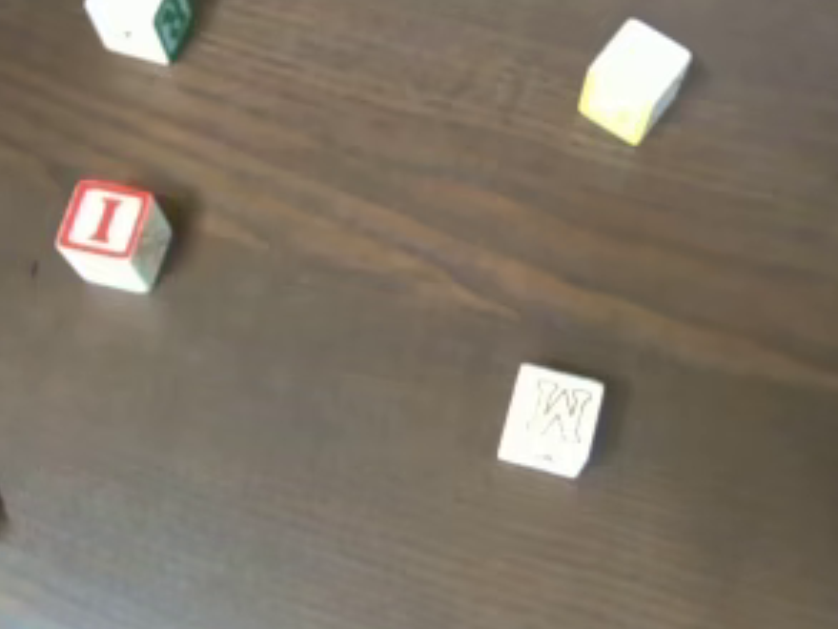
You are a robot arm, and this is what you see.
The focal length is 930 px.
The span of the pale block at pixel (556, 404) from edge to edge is 30 mm.
